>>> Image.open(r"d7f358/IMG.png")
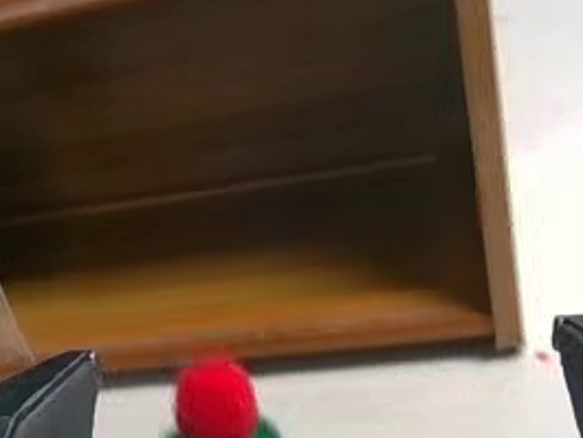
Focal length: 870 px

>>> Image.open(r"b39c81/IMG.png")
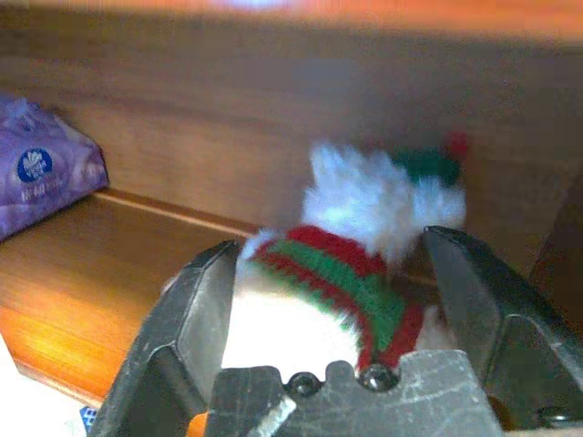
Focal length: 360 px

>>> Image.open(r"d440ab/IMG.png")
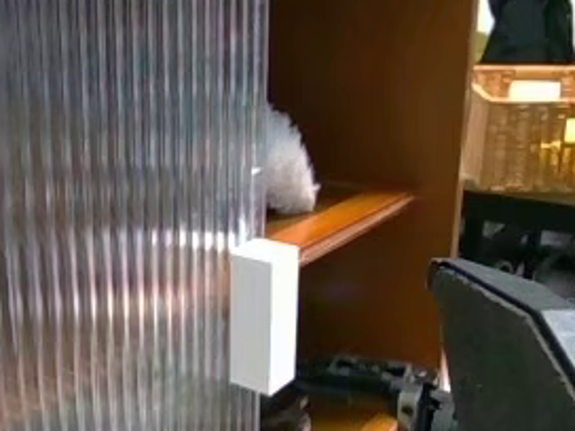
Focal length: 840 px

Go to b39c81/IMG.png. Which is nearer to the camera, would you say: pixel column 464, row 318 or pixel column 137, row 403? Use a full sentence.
When pixel column 464, row 318 and pixel column 137, row 403 are compared by distance to the camera, the closer is pixel column 137, row 403.

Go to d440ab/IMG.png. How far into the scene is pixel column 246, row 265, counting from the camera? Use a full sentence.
The range from the camera to pixel column 246, row 265 is 33.3 cm.

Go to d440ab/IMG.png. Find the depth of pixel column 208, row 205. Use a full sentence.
The distance from the camera to pixel column 208, row 205 is 32.5 cm.

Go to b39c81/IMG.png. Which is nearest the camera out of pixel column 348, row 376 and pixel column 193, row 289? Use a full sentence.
When pixel column 348, row 376 and pixel column 193, row 289 are compared by distance to the camera, the closer is pixel column 348, row 376.

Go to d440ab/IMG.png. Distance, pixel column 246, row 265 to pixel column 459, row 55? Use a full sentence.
The vector from pixel column 246, row 265 to pixel column 459, row 55 has a length of 23.4 cm.

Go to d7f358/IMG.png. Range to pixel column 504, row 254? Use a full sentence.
From the lens, pixel column 504, row 254 is about 34.1 cm away.

